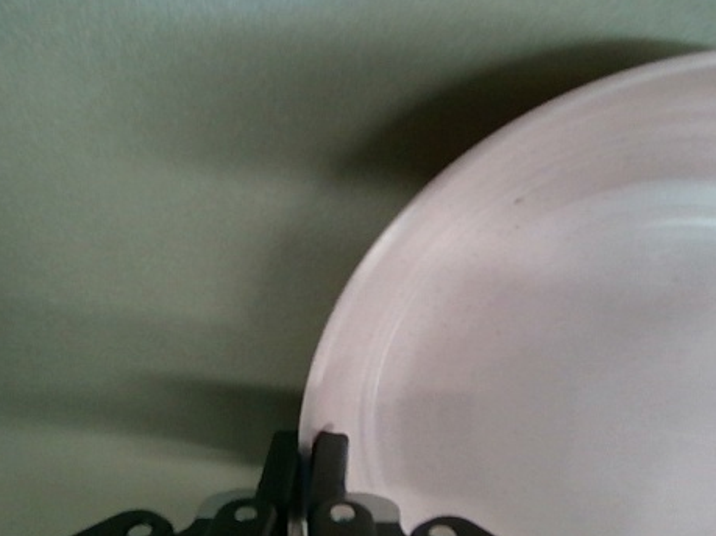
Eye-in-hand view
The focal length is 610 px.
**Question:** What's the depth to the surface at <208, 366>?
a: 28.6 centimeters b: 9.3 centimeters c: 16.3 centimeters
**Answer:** c

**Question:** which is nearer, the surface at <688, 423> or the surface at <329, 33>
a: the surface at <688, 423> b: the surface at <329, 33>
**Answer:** b

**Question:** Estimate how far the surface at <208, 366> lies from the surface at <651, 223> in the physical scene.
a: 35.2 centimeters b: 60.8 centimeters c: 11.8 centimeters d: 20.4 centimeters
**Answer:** c

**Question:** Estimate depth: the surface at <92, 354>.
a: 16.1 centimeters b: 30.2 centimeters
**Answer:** a

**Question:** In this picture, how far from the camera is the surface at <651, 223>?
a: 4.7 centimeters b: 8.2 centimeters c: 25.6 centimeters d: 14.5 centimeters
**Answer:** d

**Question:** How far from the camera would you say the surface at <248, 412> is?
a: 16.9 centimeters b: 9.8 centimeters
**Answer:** a

